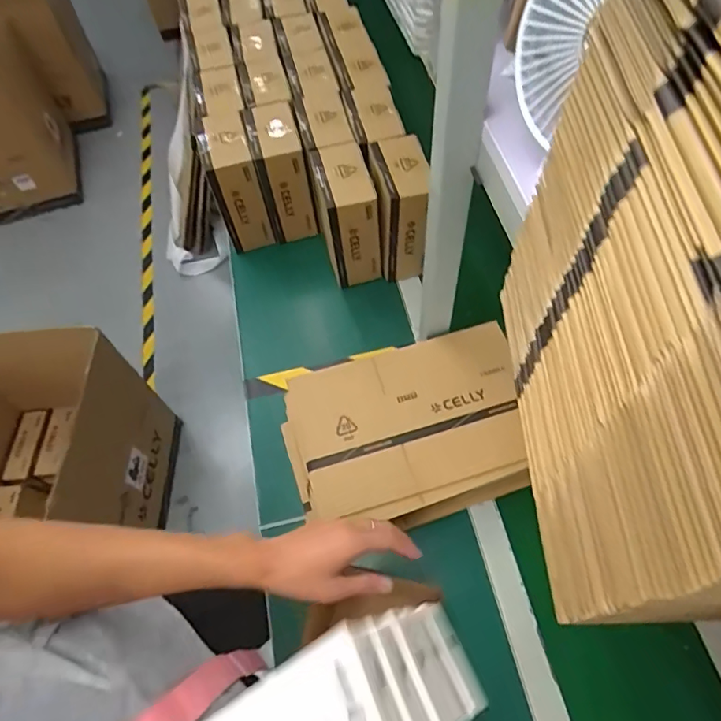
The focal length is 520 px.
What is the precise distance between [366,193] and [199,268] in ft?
5.013

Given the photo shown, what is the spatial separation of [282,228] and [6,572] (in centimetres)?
76.8

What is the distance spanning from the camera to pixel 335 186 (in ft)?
2.785

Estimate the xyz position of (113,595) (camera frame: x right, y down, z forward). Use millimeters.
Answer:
(-201, 192, 431)

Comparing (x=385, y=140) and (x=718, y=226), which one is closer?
(x=718, y=226)

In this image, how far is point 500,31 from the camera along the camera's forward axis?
429 mm

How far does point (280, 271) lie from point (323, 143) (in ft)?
1.187

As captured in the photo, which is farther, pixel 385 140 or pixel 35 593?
pixel 385 140

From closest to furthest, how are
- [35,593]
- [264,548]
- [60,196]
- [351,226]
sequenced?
[35,593] < [264,548] < [351,226] < [60,196]

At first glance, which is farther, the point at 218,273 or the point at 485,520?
the point at 218,273

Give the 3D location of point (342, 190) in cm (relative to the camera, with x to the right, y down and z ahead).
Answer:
(-3.0, -27.9, 84.6)

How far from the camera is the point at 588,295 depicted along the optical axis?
23.2cm

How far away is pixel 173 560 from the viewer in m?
0.447

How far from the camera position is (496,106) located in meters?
0.482

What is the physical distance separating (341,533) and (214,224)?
1.879 m

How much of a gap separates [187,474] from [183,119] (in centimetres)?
126.5

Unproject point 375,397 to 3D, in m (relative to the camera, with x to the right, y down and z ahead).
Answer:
(0.022, 0.054, 0.754)

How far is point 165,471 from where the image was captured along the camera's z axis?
1566 mm

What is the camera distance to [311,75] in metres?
0.986

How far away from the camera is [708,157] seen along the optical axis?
14.8cm

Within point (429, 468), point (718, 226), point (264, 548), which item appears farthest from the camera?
point (429, 468)

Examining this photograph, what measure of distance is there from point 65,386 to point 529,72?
1545mm

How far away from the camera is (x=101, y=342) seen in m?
1.296
